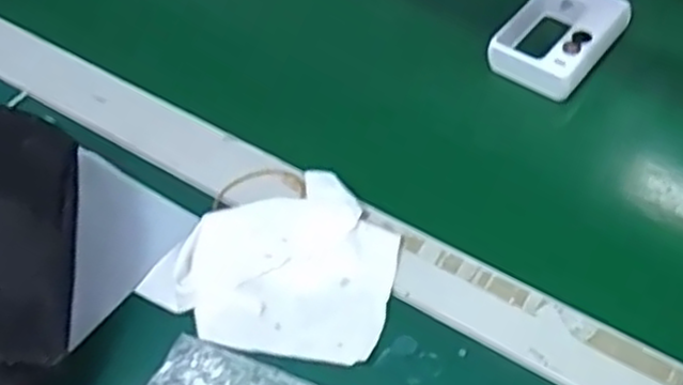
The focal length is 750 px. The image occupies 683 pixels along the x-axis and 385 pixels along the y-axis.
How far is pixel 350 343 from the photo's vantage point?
414 millimetres

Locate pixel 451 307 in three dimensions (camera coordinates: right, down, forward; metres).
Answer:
(0.061, 0.063, 0.412)

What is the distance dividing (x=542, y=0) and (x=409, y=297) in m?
0.256

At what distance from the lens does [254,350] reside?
1.376 ft

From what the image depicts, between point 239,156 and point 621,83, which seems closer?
point 239,156

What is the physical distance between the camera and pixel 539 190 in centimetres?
89.1

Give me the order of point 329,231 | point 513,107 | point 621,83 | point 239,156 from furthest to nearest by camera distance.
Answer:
point 513,107 > point 621,83 > point 239,156 > point 329,231

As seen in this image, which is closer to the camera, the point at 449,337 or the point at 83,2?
the point at 449,337

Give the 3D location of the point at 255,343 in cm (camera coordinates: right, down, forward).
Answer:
(-4.3, 8.0, 42.1)

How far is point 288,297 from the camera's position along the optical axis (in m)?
0.430

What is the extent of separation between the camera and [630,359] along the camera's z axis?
0.375 m

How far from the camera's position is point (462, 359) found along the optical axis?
0.396 metres

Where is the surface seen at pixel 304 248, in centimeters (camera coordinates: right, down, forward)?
(-1.9, 3.1, 44.0)

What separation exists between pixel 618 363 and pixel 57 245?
0.966ft

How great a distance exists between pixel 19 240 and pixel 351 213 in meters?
0.168

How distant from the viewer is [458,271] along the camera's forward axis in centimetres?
42.3

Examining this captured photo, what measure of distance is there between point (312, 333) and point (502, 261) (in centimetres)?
54.2

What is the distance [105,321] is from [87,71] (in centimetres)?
19.4

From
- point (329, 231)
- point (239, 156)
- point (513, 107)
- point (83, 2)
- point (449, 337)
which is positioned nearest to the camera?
point (449, 337)

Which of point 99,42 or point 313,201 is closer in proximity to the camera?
point 313,201

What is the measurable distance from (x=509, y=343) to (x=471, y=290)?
0.120 ft

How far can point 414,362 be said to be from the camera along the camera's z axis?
398 mm

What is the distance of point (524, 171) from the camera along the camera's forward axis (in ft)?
2.942
